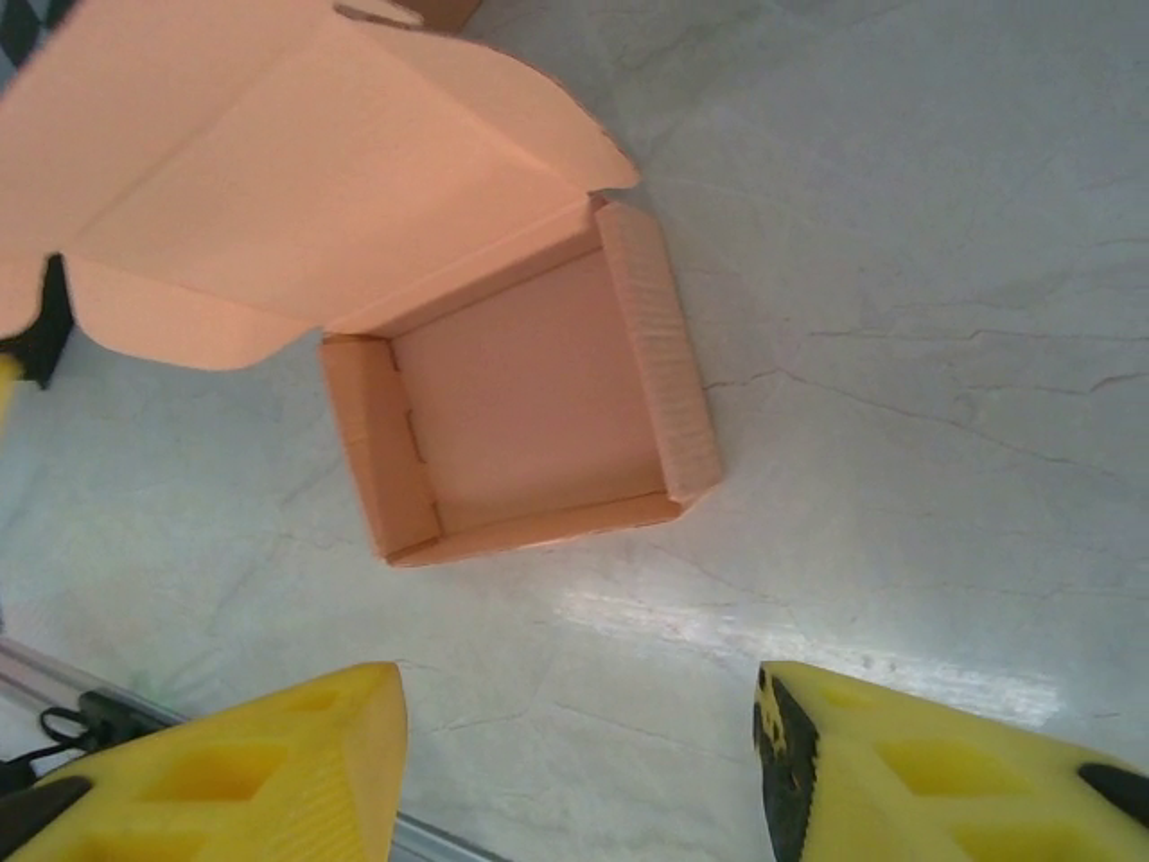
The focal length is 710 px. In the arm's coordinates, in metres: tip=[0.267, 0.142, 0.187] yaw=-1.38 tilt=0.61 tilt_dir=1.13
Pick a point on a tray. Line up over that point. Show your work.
Tray: pixel (521, 404)
Where the gripper would land: (827, 481)
Error right in the image: about -0.127 m
Error up in the image: about 0.023 m
Image right, in the arm's axes = (cos(yaw), sin(yaw)) = (cos(-1.38), sin(-1.38)) = (0.190, -0.982)
Image up, in the arm's axes = (-sin(yaw), cos(yaw)) = (0.982, 0.190)
Move = error right * image right + error up * image up = -0.127 * (0.190, -0.982) + 0.023 * (0.982, 0.190) = (-0.002, 0.129) m
Target = tip + move = (0.267, 0.142) + (-0.002, 0.129) = (0.265, 0.271) m
Distance to move = sqrt((-0.002)^2 + 0.129^2) = 0.129 m
Already lined up (within 0.02 m)? 0.129 >= 0.02, so no
